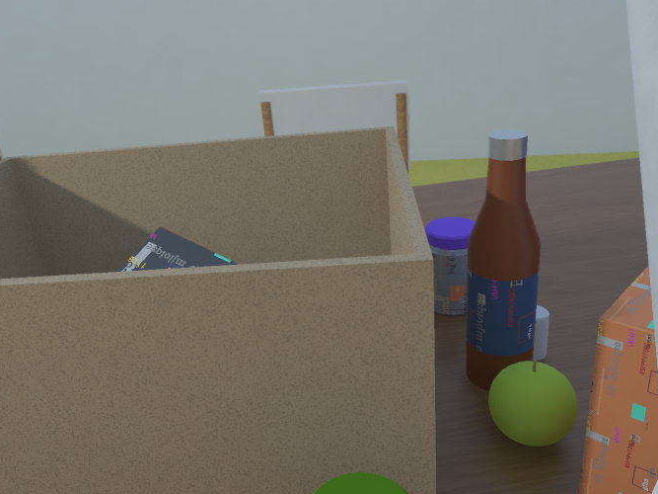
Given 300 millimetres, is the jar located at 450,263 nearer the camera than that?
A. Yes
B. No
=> B
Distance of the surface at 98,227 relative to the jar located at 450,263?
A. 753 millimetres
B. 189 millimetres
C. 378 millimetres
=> C
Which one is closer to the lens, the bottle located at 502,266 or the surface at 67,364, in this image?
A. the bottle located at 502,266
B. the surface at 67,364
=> B
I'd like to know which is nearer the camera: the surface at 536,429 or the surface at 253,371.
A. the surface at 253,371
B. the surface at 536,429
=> A
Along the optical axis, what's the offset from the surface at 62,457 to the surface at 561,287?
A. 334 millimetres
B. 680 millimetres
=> A
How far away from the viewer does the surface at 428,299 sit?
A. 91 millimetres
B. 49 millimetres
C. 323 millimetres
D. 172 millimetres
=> C
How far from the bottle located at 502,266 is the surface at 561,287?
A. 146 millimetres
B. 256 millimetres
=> B
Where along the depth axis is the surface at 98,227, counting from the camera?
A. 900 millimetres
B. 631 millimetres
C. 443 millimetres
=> B
